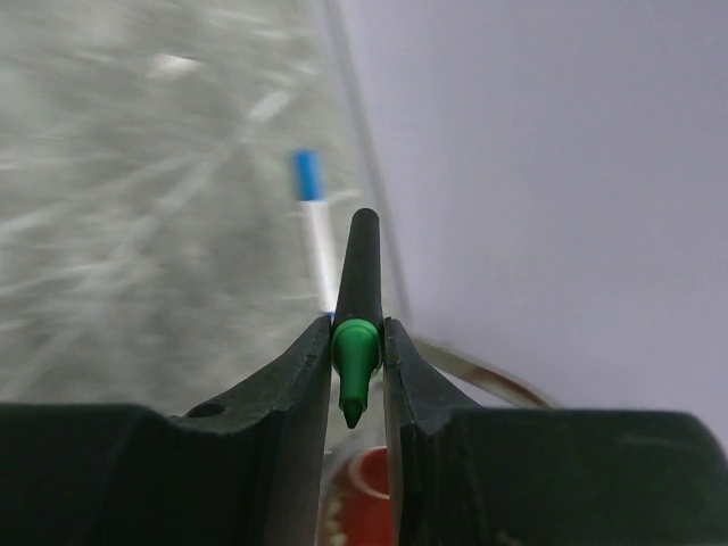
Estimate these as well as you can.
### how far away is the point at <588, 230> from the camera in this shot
About 29 centimetres

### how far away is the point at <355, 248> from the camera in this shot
About 18 centimetres

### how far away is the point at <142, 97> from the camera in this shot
About 19 centimetres

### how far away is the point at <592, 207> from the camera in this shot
About 28 centimetres

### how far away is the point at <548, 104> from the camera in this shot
About 25 centimetres

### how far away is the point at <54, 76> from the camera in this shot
About 16 centimetres

